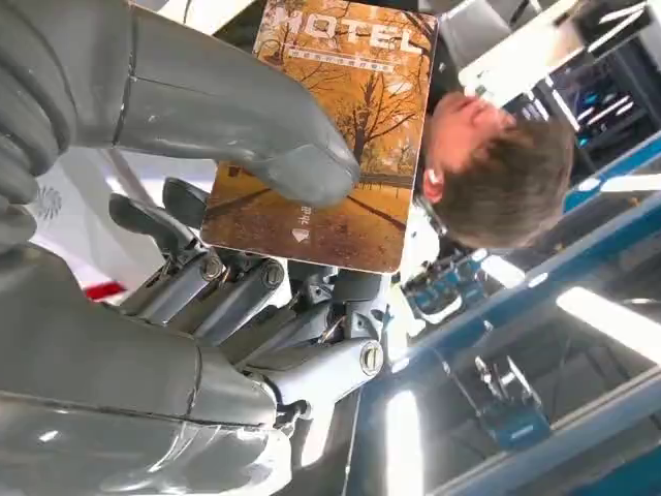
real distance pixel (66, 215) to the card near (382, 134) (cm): 143.0
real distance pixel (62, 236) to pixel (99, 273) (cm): 14.7
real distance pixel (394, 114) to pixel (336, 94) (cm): 1.7
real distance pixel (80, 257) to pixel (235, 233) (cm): 140.7
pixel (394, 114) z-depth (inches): 4.9
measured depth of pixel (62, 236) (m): 1.308
